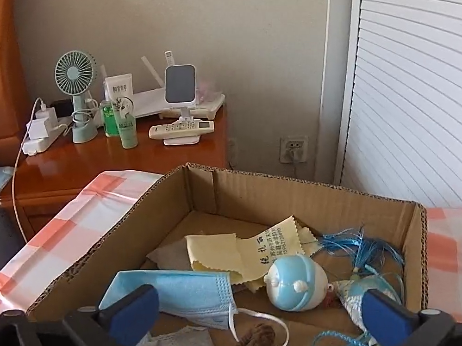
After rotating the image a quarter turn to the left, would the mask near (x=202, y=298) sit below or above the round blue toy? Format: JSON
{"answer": "below"}
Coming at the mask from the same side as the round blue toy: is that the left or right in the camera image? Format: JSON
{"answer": "right"}
